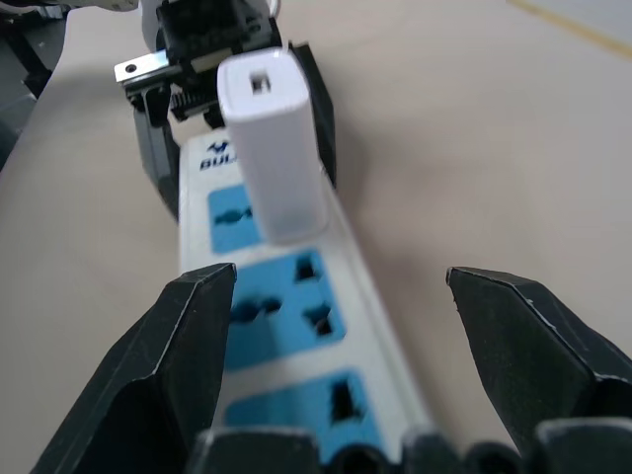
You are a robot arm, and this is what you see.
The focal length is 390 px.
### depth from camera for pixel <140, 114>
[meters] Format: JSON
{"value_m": 0.175}

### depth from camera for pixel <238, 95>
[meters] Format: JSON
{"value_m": 0.098}

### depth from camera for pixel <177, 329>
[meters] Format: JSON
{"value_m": 0.065}

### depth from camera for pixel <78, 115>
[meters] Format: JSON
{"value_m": 0.316}

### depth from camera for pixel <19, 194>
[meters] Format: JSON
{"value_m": 0.247}

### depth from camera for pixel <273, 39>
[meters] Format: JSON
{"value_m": 0.174}

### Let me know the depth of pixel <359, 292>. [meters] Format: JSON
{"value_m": 0.110}

